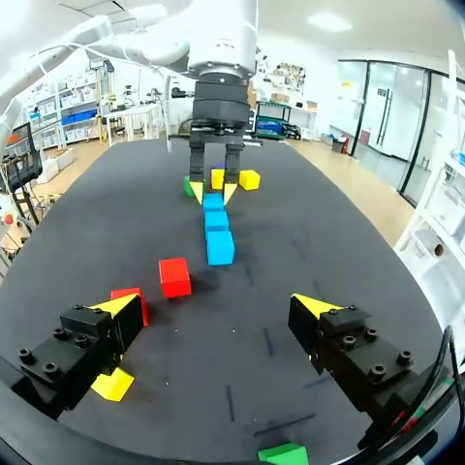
Input: In a mirror-image copy of the picture, is the red cube @ (172, 270) farther right than the yellow cube @ (250, 178)?
Output: yes
Input: If an ultrasonic sensor beside the lens pinged both, which echo would return first: the blue cube @ (220, 242) or the yellow cube @ (250, 178)?
Output: the blue cube
Input: After the wrist spins the camera half a turn around its viewing axis, where would the yellow cube @ (250, 178) be relative to the red cube @ (172, 270): right or left?
Output: left
Input: Suppose both were swapped for identical balls at the same spots. Which ball would appear tinier, the red cube @ (172, 270) or the yellow cube @ (250, 178)?
Output: the yellow cube
